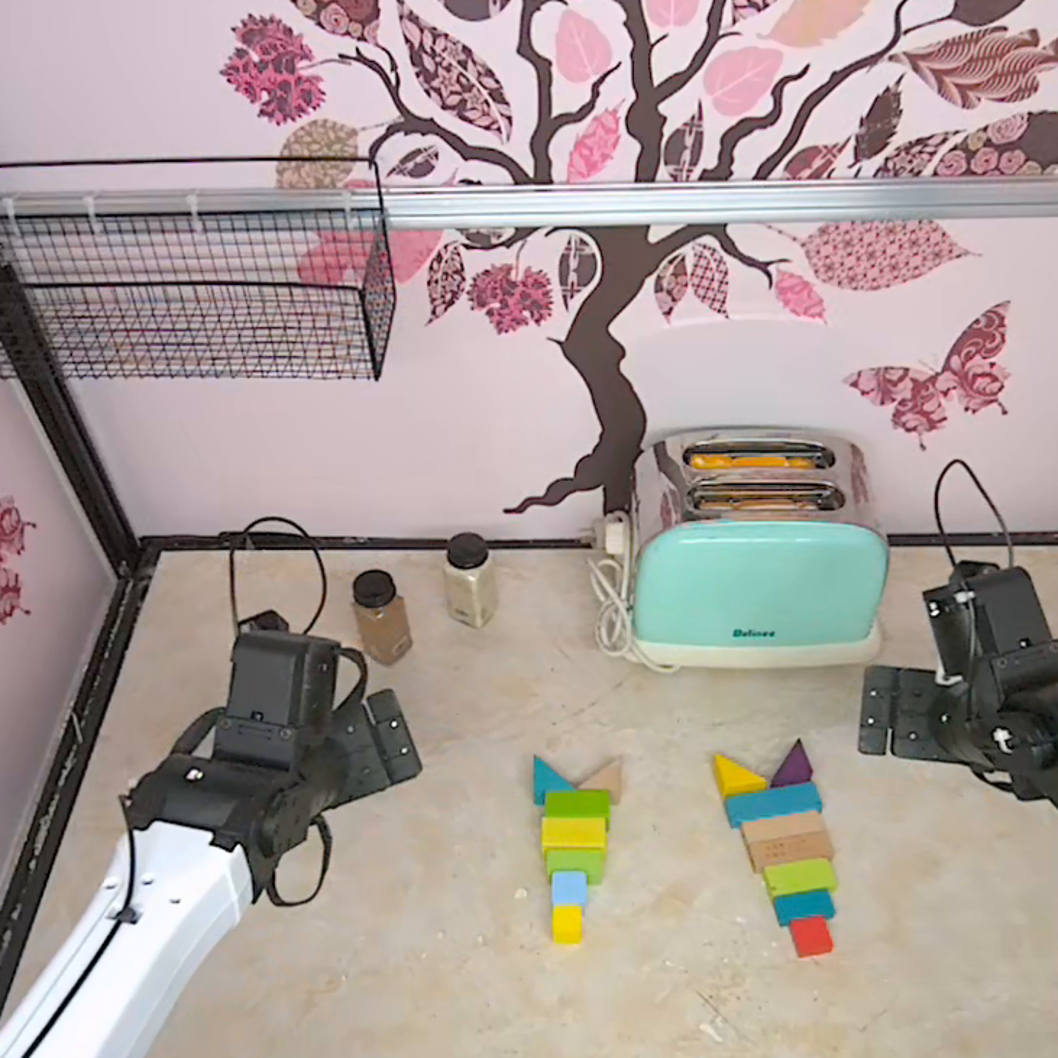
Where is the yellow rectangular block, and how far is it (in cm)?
(556, 835), 96.9 cm
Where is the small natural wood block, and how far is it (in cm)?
(608, 777), 102.0 cm
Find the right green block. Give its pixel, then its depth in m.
(780, 876), 0.960 m
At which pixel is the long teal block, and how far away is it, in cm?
(805, 799), 101.6 cm
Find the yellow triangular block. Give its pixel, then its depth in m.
(728, 777), 1.008 m
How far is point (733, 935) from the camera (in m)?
0.934
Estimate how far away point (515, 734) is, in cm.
107.2
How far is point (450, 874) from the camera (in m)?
0.974
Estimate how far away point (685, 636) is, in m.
1.085
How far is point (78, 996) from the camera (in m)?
0.467
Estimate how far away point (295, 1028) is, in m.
0.884
